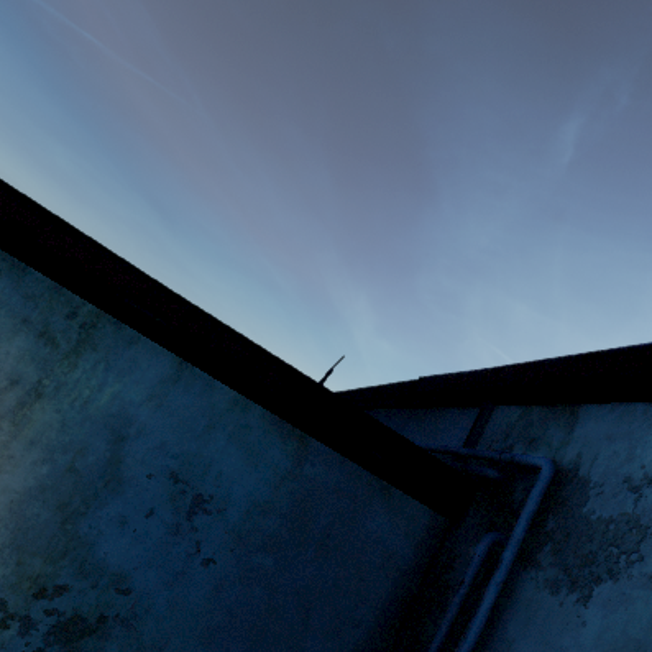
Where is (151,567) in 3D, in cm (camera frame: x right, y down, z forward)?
(-86, 121, 253)

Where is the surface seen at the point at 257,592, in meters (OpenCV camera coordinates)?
(-0.36, 1.40, 2.63)

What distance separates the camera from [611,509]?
202 centimetres

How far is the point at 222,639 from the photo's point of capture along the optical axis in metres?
2.55

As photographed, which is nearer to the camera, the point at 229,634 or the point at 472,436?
the point at 229,634

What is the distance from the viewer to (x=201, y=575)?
2.58m

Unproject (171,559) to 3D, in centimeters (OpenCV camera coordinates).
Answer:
(-77, 118, 256)

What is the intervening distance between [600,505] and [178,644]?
210 cm

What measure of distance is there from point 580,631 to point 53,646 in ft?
7.59

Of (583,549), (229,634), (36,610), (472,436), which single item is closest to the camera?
(583,549)

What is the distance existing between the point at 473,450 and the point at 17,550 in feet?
7.85

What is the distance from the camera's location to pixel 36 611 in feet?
7.82

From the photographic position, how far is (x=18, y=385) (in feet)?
8.33

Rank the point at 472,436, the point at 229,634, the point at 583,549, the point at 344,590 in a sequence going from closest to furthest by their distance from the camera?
the point at 583,549 → the point at 229,634 → the point at 344,590 → the point at 472,436

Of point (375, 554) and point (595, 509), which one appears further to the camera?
point (375, 554)

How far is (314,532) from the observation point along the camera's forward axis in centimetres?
276

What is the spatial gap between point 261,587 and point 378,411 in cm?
293

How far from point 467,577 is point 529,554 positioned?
1.02 feet

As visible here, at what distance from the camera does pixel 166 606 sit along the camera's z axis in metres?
2.52

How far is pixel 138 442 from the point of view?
2620 millimetres

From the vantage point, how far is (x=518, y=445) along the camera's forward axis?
9.38ft

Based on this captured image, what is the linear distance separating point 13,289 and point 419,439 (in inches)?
114

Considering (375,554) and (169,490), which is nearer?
(169,490)
